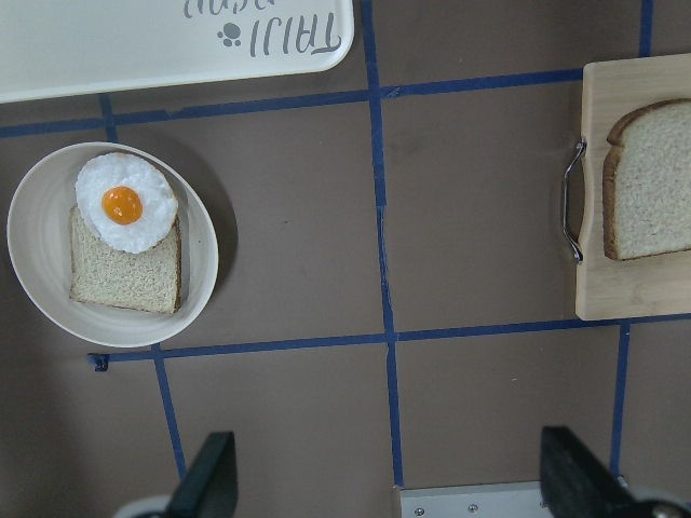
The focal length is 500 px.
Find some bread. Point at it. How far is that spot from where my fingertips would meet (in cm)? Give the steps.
Where the fingertips would meet: at (385, 443), depth ≈ 16.0 cm
Bread: at (646, 169), depth ≈ 44.2 cm
Forward = object depth − fingertip depth = 44.2 − 16.0 = 28.2 cm
Right of the fingertips ≈ 25.1 cm
Down from the fingertips ≈ -13.6 cm
Total distance = √(forward² + right² + down²) = √(28.2² + 25.1² + (-13.6)²) = 40.1 cm
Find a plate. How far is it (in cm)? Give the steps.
Position in the image: (41, 204)
Opposite edges: (34, 166), (190, 323)
Size in the image = √((190 − 34)² + (323 − 166)²) = 221 px
Real size ≈ 20.0 cm
Depth = focal length × real size / size in the image = 500 × 20.0 / 221 = 45.2 cm
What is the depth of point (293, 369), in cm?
52.8
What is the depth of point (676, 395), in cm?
52.5
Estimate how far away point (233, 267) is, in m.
0.499
